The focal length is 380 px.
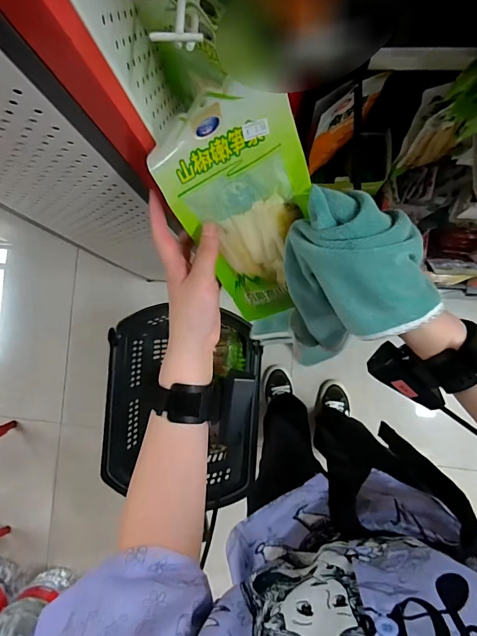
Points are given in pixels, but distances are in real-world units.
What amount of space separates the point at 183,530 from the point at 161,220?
290 mm

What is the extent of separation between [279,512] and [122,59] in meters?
0.547

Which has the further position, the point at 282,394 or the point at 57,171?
the point at 282,394

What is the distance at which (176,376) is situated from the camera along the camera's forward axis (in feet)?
1.135

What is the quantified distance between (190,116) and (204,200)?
2.70 inches

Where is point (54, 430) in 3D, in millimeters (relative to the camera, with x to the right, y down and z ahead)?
(-644, 395, 1335)

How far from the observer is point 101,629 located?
25.2 centimetres

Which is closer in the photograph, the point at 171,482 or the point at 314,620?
the point at 314,620

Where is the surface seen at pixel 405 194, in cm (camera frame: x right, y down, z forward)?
(38.0, -28.0, 86.7)

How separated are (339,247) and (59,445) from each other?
4.461 ft

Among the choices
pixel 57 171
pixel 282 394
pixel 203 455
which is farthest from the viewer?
pixel 282 394

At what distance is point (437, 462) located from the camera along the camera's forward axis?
1.070m

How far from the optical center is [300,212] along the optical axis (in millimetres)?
316

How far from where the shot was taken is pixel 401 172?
826 millimetres

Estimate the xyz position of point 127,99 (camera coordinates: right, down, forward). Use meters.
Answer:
(-0.091, -0.178, 0.311)

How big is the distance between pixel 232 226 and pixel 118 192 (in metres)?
0.210

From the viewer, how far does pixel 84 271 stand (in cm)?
136.2

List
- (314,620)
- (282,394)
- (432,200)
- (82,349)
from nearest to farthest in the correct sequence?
(314,620) → (432,200) → (282,394) → (82,349)

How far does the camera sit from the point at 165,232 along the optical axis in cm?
36.6

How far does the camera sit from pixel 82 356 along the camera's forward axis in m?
1.395

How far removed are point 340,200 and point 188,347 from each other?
0.584 ft

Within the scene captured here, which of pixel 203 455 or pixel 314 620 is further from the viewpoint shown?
pixel 203 455

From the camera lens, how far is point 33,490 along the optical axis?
4.438 feet
